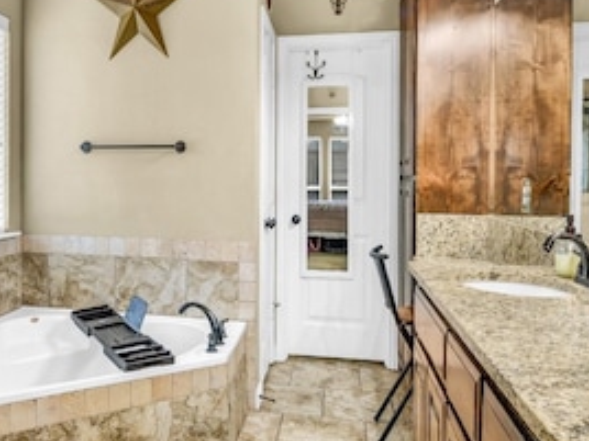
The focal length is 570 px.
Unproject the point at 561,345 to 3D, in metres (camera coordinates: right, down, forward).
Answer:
(0.56, 0.26, 1.38)

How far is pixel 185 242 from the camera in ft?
10.1

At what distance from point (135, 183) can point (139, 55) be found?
2.34 ft

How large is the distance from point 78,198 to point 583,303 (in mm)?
2457

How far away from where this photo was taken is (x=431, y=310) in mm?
2083

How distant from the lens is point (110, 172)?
3078 mm

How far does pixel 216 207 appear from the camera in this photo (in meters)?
3.05

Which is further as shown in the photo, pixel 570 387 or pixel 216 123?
pixel 216 123

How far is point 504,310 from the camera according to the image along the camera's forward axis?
1.73 meters

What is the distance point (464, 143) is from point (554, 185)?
435 mm

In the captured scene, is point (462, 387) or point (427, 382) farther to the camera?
point (427, 382)

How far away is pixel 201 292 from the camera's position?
3.08m

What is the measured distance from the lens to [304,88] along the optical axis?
384 cm

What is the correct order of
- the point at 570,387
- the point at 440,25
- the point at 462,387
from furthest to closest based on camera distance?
the point at 440,25 > the point at 462,387 > the point at 570,387

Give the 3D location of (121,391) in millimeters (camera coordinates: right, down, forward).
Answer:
(-716, 683, 2262)

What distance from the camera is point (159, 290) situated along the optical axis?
10.2ft

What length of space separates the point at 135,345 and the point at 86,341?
41 centimetres

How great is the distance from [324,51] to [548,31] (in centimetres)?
144

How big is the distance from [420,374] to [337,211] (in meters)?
1.81

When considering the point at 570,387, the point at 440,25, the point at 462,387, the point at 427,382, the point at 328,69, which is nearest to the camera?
the point at 570,387

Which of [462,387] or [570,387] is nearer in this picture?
[570,387]

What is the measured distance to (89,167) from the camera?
3.08 metres

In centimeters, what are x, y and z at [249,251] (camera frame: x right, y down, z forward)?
(-27, 15, 305)
